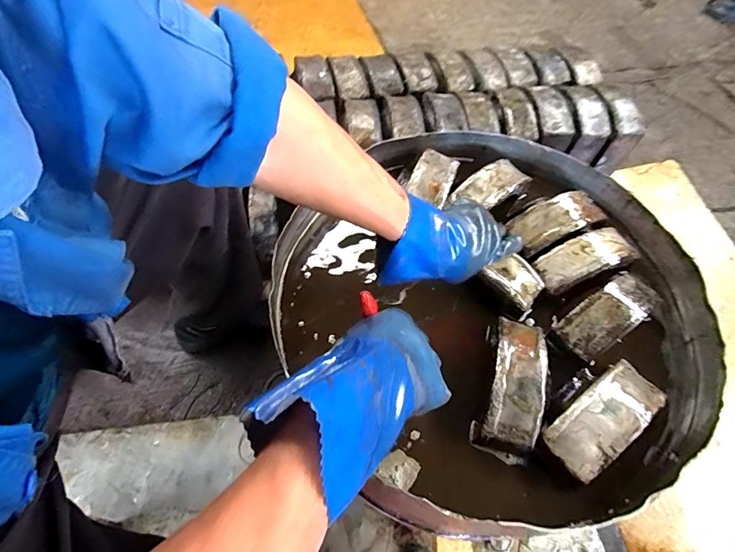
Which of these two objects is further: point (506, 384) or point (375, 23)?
point (375, 23)

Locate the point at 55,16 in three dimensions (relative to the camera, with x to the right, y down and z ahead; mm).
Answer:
(-167, -139, 221)

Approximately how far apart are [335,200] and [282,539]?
28.4 cm

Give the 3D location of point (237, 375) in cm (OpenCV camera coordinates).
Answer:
(-26.4, 20.2, 83.6)

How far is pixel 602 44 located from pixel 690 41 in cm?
45.7

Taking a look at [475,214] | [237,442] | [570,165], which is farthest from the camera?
[237,442]

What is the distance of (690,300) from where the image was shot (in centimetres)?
56.7

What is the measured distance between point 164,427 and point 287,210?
482 millimetres

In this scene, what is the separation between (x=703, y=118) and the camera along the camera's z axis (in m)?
1.396

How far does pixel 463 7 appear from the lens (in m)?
1.664

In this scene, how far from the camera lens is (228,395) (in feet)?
2.673

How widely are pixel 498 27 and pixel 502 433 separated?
1.637 meters

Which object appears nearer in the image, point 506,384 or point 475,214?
point 506,384

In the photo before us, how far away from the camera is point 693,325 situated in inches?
21.85

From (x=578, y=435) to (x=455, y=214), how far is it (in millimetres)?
288

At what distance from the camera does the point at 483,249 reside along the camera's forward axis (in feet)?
1.741

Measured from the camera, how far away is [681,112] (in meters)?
1.410

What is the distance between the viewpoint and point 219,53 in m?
0.290

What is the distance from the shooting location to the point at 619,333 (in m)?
0.515

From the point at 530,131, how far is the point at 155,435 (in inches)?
35.60

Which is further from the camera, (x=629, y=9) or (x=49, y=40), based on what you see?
(x=629, y=9)

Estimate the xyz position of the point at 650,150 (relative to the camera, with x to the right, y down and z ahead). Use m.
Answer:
(0.891, -0.394, 1.295)

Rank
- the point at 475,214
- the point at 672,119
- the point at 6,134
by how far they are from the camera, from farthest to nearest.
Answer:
the point at 672,119 > the point at 475,214 > the point at 6,134
